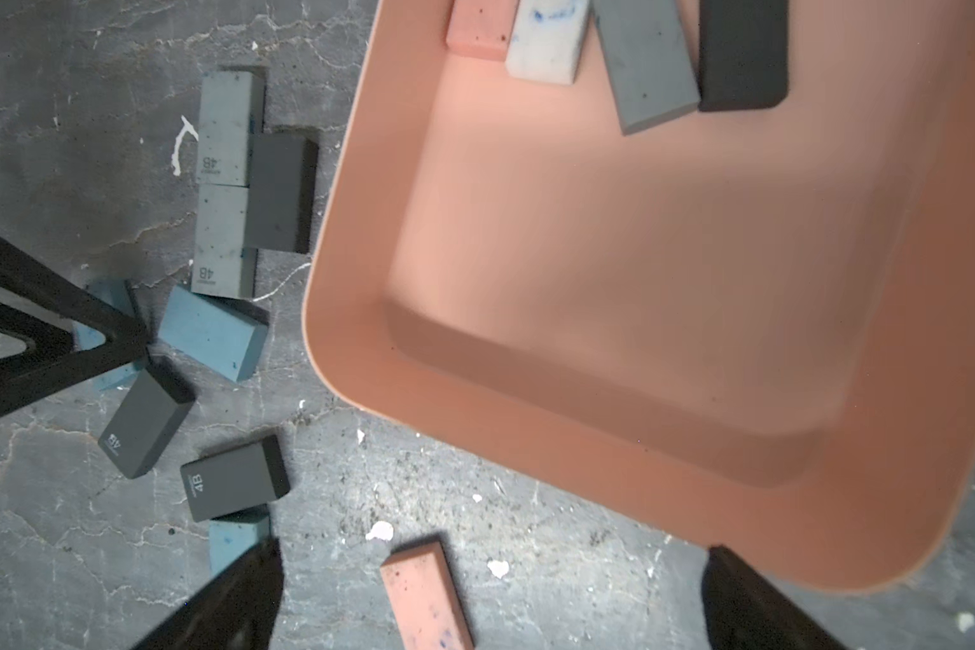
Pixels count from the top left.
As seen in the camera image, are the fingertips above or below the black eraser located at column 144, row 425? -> Below.
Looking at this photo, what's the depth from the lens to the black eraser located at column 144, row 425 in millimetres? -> 194 millimetres.
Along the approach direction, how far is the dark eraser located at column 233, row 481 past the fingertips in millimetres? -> 74 millimetres.
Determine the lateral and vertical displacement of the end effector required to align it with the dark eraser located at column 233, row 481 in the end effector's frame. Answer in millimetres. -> Left 116 millimetres, down 53 millimetres.
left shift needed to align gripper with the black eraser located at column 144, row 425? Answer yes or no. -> Yes.
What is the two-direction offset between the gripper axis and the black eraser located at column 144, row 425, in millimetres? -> Left 162 millimetres, down 38 millimetres.
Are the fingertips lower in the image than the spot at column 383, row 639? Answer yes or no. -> No.
